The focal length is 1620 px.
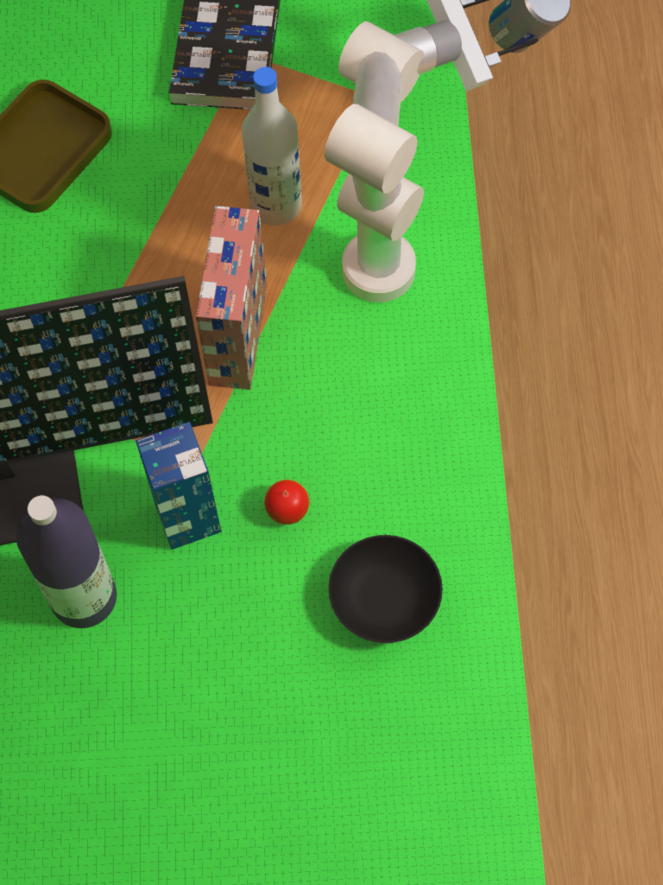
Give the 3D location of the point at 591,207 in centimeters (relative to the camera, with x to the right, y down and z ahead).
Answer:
(53.1, -47.8, 329.8)

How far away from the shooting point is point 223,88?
241.5cm

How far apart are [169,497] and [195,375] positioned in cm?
15.4

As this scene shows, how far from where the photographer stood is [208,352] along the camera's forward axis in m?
2.15

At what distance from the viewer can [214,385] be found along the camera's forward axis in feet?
7.36

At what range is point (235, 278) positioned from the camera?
208.3 cm

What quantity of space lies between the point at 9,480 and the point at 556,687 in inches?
45.73

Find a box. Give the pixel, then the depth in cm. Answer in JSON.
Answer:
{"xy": [179, 485], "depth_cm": 197.3}

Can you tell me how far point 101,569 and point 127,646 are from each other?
0.14 meters

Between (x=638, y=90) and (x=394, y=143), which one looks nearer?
(x=394, y=143)

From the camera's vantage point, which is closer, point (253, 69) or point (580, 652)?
point (253, 69)

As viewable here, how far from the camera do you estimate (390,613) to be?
210.2cm

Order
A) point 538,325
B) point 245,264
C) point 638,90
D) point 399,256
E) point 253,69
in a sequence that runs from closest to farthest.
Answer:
point 245,264
point 399,256
point 253,69
point 538,325
point 638,90

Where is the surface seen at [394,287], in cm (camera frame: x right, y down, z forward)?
(8.9, -21.7, 226.6)

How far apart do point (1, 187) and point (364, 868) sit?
110.1 centimetres

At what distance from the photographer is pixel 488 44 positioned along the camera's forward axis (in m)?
3.47

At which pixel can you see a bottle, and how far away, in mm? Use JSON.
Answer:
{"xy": [271, 154], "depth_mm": 2185}

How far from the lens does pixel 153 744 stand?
2040 mm

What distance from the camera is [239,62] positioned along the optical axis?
7.985 feet
